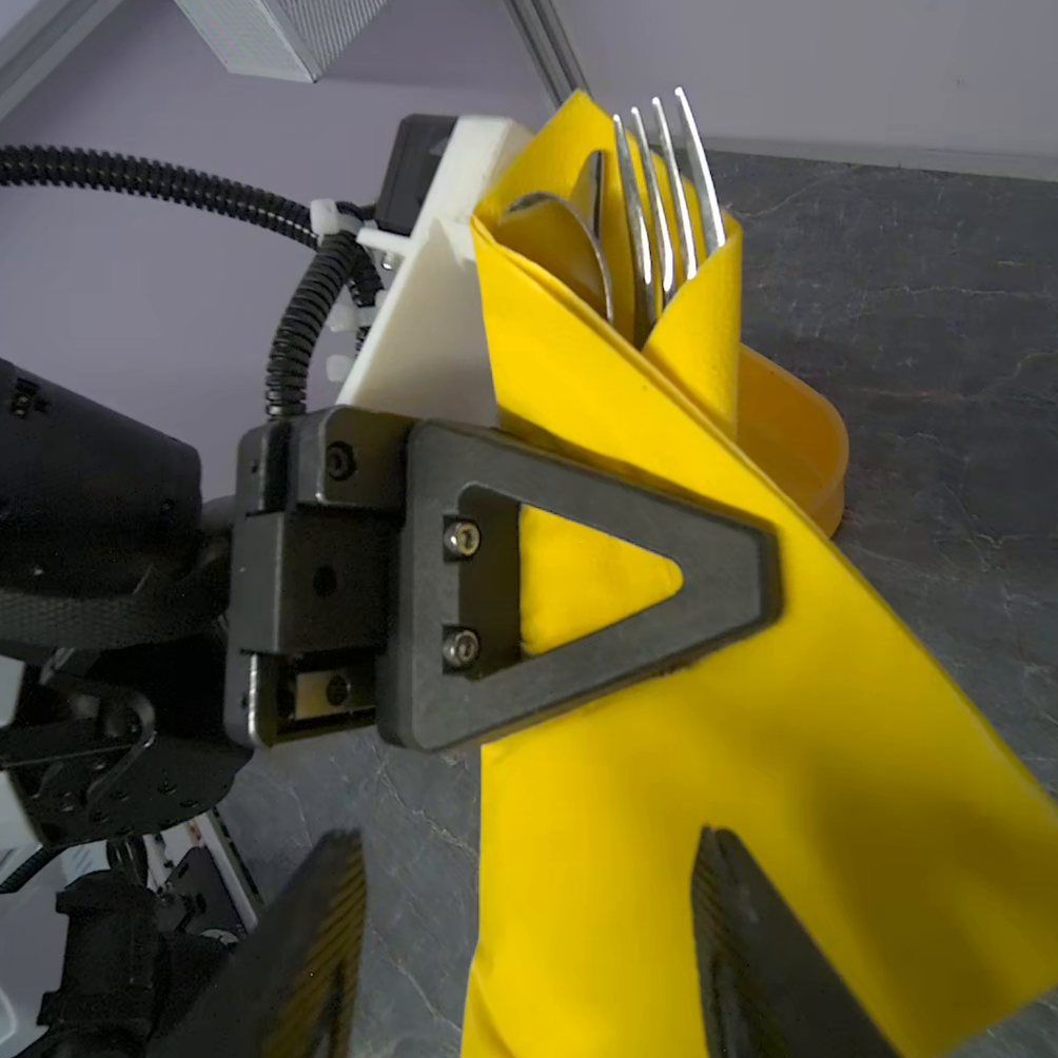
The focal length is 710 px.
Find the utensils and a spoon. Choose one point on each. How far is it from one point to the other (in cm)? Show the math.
Utensils: at (643, 227), depth ≈ 15.6 cm
Spoon: at (569, 237), depth ≈ 16.1 cm
Gap in the image plane ≈ 1.6 cm
Depth gap = 16.1 - 15.6 = 0.5 cm
Straight-line distance = √(gap in the image plane² + depth gap²) = √(1.6² + 0.5²) = 1.7 cm
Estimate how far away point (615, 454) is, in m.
0.14
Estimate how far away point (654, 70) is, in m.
0.70
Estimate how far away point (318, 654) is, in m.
0.15
